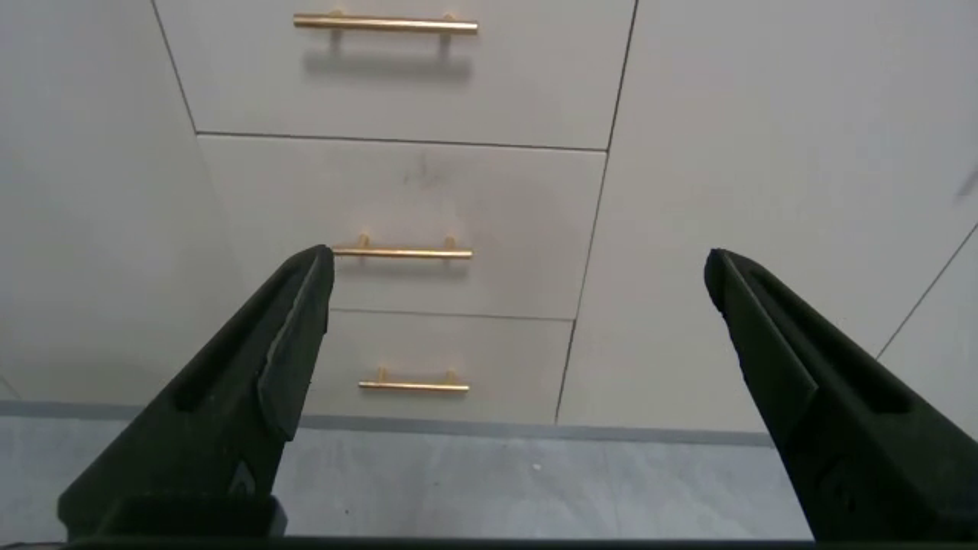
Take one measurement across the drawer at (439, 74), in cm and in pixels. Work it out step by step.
True span ≈ 38.8 cm
Opposite edges: (179, 74), (619, 74)
Apparent span = 619 - 179 = 440 px
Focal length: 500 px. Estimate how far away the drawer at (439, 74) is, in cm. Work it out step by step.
Depth = focal length * true span / apparent span = 500 * 38.8 / 440 = 44.1 cm
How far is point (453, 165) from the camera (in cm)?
48.9
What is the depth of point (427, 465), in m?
0.739
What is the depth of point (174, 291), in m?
0.624
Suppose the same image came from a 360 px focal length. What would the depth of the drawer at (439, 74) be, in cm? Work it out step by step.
Depth = focal length * true span / apparent span = 360 * 38.8 / 440 = 31.7 cm
